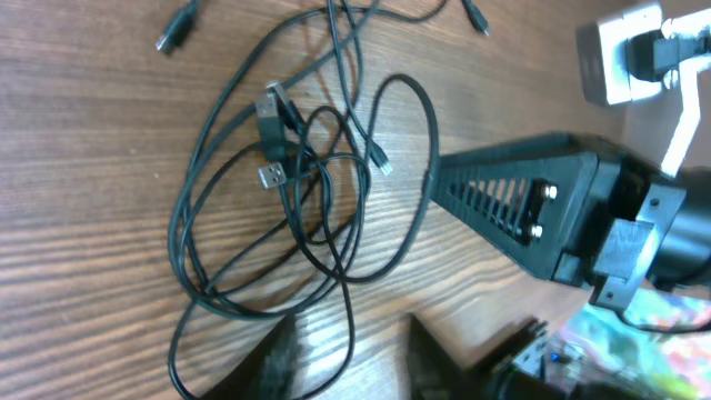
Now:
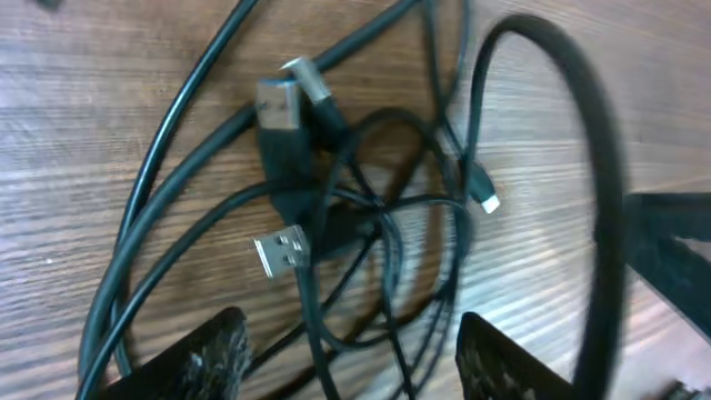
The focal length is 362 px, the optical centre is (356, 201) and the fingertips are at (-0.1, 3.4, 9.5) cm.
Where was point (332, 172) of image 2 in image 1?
[294, 139]
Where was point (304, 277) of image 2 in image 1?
[283, 189]
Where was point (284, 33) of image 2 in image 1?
[268, 70]
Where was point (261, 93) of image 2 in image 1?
[258, 99]
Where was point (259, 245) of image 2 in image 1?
[260, 171]
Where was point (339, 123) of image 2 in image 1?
[296, 115]
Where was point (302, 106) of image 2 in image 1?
[279, 105]
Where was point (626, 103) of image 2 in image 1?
[459, 115]
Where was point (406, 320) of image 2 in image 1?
[334, 234]
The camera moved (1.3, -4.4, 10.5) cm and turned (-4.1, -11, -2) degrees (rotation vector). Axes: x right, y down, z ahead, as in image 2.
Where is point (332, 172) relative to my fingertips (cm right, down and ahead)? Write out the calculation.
Match in image 1: (294, 139)
Lens distortion: small
Without the rotation = (294, 139) rotated by (4.1, 11, 2) degrees = (366, 112)
Disparity in y = 112 - 172 = -60 px
Pixels from centre = 112 - 201 = -89 px
Depth = (focal length * move down - pixels from centre * move ahead) / disparity = (362 * (-4.4) - (-89) * 10.5) / (-60) = (-1592.8 - (-934.5)) / (-60) = -658.3 / (-60) = 11.0 cm
Right of the camera = (x - centre x) * depth / focal length = (332 - 356) * 11.0 / 362 = -0.7 cm
Down from the camera = (y - centre y) * depth / focal length = (172 - 201) * 11.0 / 362 = -0.9 cm
From the fingertips = (right, down, depth) - fingertips = (-0.7, -0.9, 11.0) - (-0.1, 3.4, 9.5) = (-0.6, -4.3, 1.5) cm
Is that point where the fingertips would close? no
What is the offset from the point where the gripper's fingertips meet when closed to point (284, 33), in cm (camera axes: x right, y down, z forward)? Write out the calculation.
Match in image 1: (268, 70)
Lens distortion: small
Without the rotation = (268, 70) rotated by (4.1, 11, 2) degrees = (343, 42)
Disparity in x = 343 - 284 = 59 px
Pixels from centre = 343 - 356 = -13 px
Depth = (focal length * move right - pixels from centre * move ahead) / disparity = (362 * 1.3 - (-13) * 10.5) / 59 = (470.6 - (-136.5)) / 59 = 607.1 / 59 = 10.3 cm
Right of the camera = (x - centre x) * depth / focal length = (284 - 356) * 10.3 / 362 = -2.0 cm
Down from the camera = (y - centre y) * depth / focal length = (33 - 201) * 10.3 / 362 = -4.8 cm
From the fingertips = (right, down, depth) - fingertips = (-2.0, -4.8, 10.3) - (-0.1, 3.4, 9.5) = (-1.9, -8.2, 0.8) cm
Is that point where the fingertips would close? no
